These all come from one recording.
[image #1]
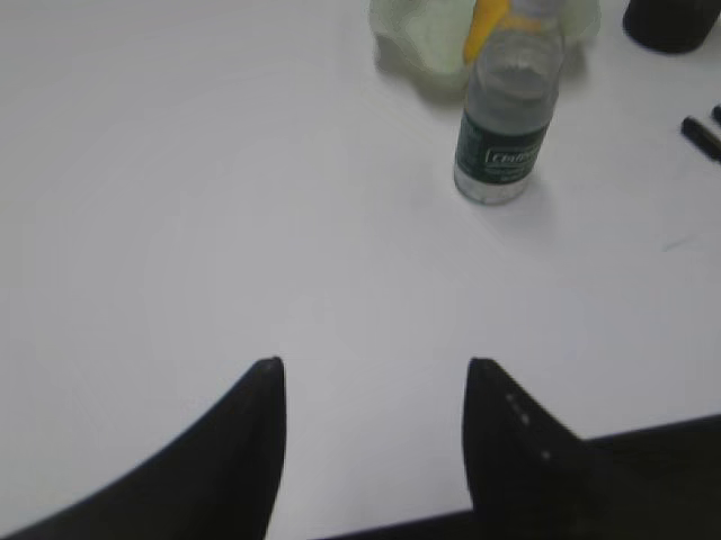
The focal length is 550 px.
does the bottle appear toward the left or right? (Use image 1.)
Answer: Right
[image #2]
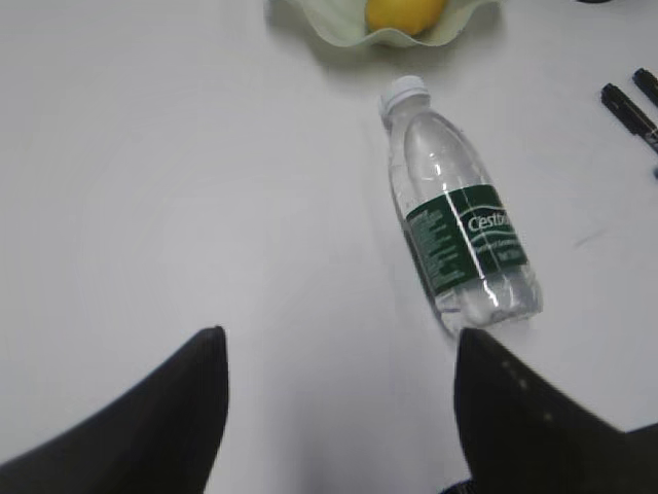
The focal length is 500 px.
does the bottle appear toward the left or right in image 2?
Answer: Right
